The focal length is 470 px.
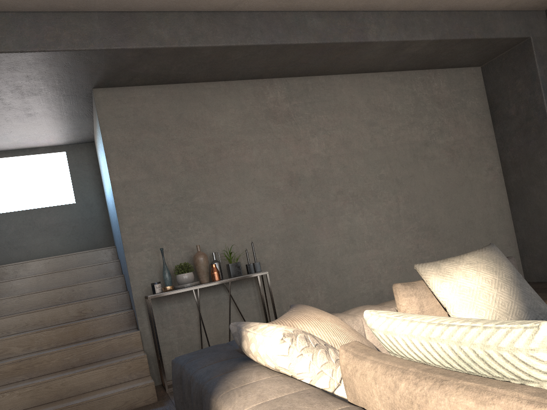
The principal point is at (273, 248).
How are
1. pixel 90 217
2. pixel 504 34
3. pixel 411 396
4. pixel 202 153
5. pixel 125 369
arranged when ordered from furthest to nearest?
pixel 90 217
pixel 504 34
pixel 202 153
pixel 125 369
pixel 411 396

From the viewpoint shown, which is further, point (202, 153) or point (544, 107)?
point (544, 107)

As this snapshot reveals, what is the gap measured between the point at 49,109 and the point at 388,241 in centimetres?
372

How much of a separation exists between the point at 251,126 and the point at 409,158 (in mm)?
1914

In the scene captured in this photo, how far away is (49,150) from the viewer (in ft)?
18.6

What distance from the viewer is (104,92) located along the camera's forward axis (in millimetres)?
4315

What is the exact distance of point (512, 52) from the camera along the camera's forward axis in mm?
5452

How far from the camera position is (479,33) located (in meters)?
4.95

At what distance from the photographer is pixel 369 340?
2.29 m

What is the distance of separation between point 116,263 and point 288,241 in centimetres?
198

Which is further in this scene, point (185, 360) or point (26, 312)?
point (26, 312)

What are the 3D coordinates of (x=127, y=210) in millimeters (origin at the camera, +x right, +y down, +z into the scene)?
(-1331, -348, 4297)

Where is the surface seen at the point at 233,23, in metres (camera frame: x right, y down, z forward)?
(-0.34, -1.91, 4.00)

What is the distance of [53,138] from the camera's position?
212 inches

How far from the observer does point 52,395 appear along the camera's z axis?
3692 mm

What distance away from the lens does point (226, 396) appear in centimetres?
137

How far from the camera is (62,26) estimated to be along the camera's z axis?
11.6 ft

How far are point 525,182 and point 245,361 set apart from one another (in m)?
5.11

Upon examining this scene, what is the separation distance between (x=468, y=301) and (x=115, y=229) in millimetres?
3857

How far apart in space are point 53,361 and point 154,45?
107 inches

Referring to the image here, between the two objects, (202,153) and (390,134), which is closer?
(202,153)

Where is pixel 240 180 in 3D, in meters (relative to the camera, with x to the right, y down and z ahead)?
(-0.33, -0.68, 4.69)

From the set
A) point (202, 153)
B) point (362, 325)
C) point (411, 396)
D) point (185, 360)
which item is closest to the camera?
point (411, 396)
